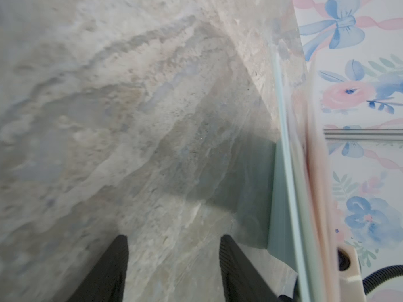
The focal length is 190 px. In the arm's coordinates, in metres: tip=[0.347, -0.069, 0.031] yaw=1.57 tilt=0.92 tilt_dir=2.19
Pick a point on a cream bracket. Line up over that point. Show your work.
Cream bracket: at (350, 261)
Going straight down, the gripper lands at: (148, 229)
Gap right in the picture ≈ 0.198 m
Gap up in the picture ≈ -0.072 m
Picture right, in the arm's axes = (cos(yaw), sin(yaw)) = (cos(1.57), sin(1.57)) = (0.001, 1.000)
Picture up, in the arm's axes = (-sin(yaw), cos(yaw)) = (-1.000, 0.001)
Move = gap right · picture right + gap up · picture up = 0.198 · (0.001, 1.000) + (-0.072) · (-1.000, 0.001) = (0.072, 0.198) m
Target = tip + move = (0.347, -0.069) + (0.072, 0.198) = (0.419, 0.129) m
Distance to move = √(0.072² + 0.198²) = 0.211 m
Already lined up (within 0.02 m)? 0.211 ≥ 0.02, so no
